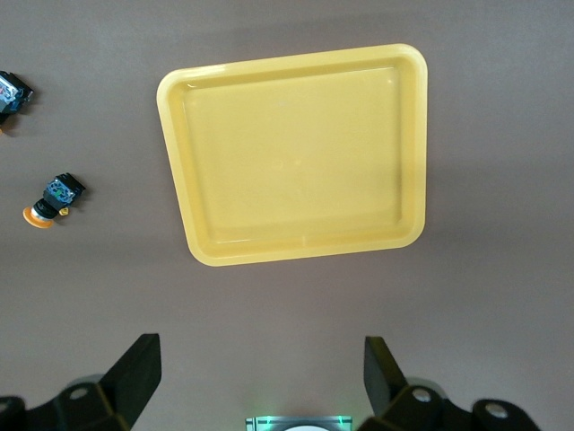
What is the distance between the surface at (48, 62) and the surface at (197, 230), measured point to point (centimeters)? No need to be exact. roughly 28 cm
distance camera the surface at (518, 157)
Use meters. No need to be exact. roughly 0.48 m
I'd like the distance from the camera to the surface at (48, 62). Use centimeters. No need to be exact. roughly 44 cm
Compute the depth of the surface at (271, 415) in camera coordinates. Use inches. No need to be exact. roughly 25 in
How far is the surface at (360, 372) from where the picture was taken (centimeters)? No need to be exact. roughly 60 cm
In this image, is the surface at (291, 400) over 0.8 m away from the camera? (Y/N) N
